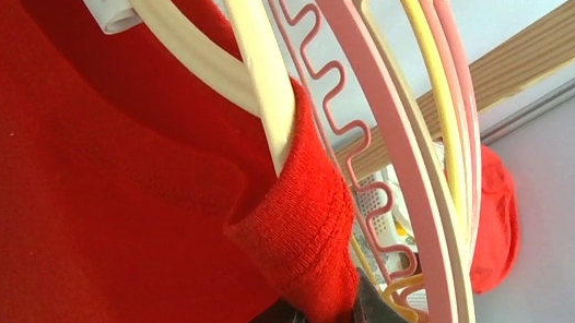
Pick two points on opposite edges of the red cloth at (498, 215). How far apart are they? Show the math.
Physical size ≈ 28.5 cm
Edge pixels: (491, 289), (503, 166)
Size in pixels = sqrt((503 - 491)^2 + (289 - 166)^2) = 124 px
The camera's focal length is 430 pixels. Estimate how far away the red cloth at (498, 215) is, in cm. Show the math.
Depth = focal length * physical size / size in pixels = 430 * 28.5 / 124 = 98.8 cm
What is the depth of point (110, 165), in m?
0.16
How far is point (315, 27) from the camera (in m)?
0.30
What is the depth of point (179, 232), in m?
0.16
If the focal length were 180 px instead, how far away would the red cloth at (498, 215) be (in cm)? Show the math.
Depth = focal length * physical size / size in pixels = 180 * 28.5 / 124 = 41.4 cm
